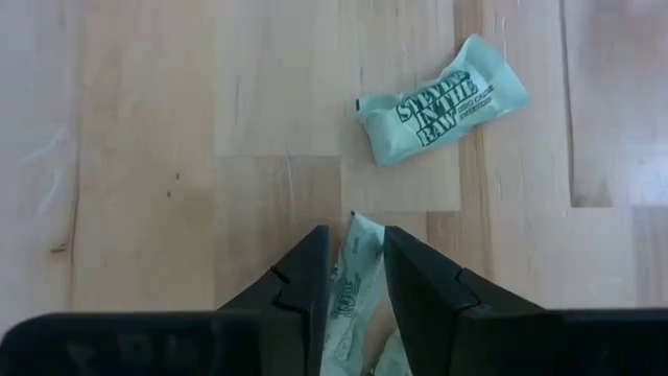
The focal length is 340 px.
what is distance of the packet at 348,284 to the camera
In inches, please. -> approximately 4.3 in
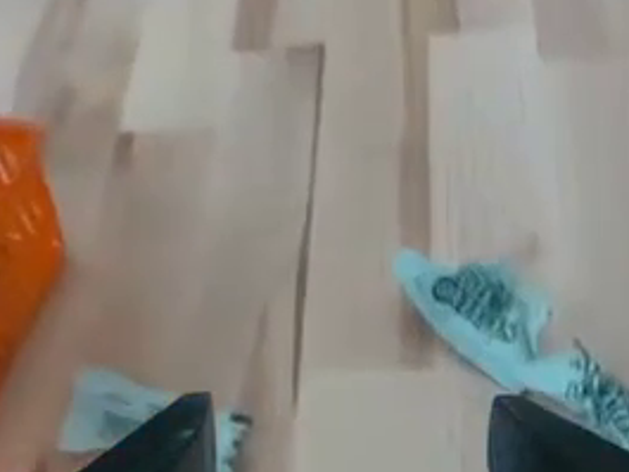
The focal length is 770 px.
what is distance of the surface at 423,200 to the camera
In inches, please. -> approximately 11.2 in
